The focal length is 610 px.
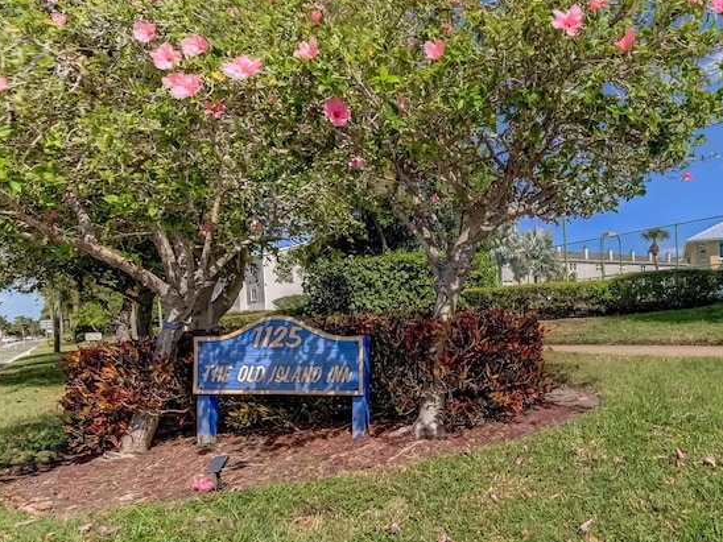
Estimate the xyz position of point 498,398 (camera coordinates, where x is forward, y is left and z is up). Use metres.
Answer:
(5.42, -1.22, -1.15)

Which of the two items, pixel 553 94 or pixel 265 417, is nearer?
pixel 553 94

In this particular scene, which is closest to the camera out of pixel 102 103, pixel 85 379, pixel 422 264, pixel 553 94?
pixel 553 94

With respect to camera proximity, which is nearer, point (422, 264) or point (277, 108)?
point (277, 108)

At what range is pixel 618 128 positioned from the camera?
4.47 m

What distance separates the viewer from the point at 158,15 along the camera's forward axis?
15.1 feet

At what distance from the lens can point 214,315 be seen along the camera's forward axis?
9087 mm

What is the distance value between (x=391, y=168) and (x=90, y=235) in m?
2.84

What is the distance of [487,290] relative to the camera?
1731 cm

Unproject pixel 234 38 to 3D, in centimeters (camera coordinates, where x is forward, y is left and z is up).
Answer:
(433, 90, 164)

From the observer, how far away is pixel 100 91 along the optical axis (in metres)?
5.36

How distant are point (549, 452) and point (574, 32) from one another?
2913mm

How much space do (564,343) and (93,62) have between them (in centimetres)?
974

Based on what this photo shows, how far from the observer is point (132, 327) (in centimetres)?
1961

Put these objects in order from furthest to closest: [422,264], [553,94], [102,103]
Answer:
[422,264] → [102,103] → [553,94]

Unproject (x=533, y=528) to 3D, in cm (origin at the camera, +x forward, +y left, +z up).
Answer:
(349, -99, -149)

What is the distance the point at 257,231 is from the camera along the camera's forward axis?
23.3 ft

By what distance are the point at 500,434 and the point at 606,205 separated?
299 cm

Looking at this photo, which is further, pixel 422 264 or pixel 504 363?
pixel 422 264

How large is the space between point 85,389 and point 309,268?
38.4ft

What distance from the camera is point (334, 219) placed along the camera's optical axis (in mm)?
8450

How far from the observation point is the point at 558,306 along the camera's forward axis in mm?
16058

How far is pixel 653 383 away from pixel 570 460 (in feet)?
8.84
